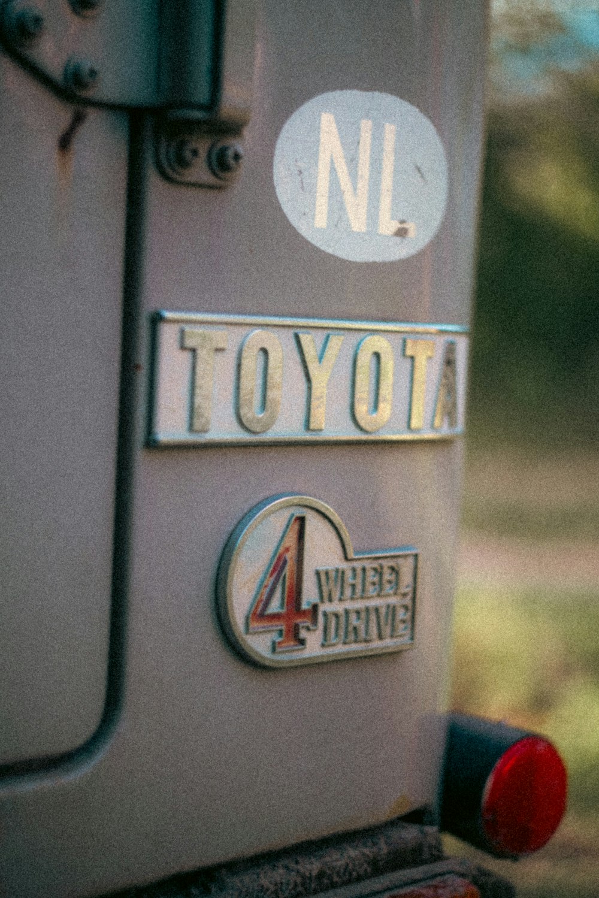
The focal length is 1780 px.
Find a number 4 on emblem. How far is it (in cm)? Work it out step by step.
Position in the image: (290, 592)
Opposite edges: (278, 651), (296, 514)
Span in pixels = √((296 − 278)² + (651 − 514)²) = 138 px
Actual span ≈ 7.6 cm
Depth = focal length × actual span ÷ span in pixels = 1780 × 7.6 ÷ 138 = 98.0 cm
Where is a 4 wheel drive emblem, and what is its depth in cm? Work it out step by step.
Position in the image: (309, 587)
Opposite edges: (220, 564), (412, 614)
Span in pixels = √((412 − 220)² + (614 − 564)²) = 198 px
Actual span ≈ 11.1 cm
Depth = focal length × actual span ÷ span in pixels = 1780 × 11.1 ÷ 198 = 99.8 cm
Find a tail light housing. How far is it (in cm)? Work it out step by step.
Position in the image: (500, 786)
Opposite edges: (457, 714), (538, 847)
Span in pixels = √((538 − 457)² + (847 − 714)²) = 156 px
Actual span ≈ 9.4 cm
Depth = focal length × actual span ÷ span in pixels = 1780 × 9.4 ÷ 156 = 107.3 cm
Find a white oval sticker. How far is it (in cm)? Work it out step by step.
Position in the image: (361, 175)
Opposite edges: (291, 116), (433, 236)
Span in pixels = √((433 − 291)² + (236 − 116)²) = 186 px
Actual span ≈ 10.3 cm
Depth = focal length × actual span ÷ span in pixels = 1780 × 10.3 ÷ 186 = 98.6 cm
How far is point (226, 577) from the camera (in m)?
0.95
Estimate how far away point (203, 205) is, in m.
0.93
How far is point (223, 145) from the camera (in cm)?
92.8
